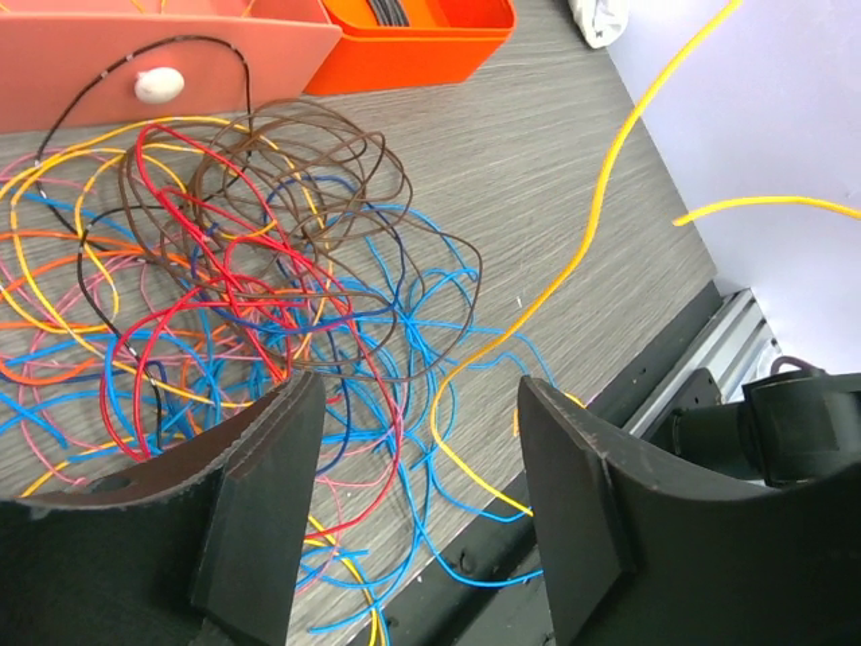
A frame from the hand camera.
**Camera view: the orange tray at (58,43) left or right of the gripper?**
left

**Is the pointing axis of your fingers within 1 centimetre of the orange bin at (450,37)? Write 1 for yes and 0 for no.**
0

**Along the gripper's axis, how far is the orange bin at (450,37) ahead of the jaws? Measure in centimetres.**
approx. 28.7 centimetres

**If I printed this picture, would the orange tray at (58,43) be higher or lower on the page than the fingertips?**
higher

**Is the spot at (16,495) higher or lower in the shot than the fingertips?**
lower

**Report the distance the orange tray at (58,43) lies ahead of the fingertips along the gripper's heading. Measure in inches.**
approx. 4.9 inches

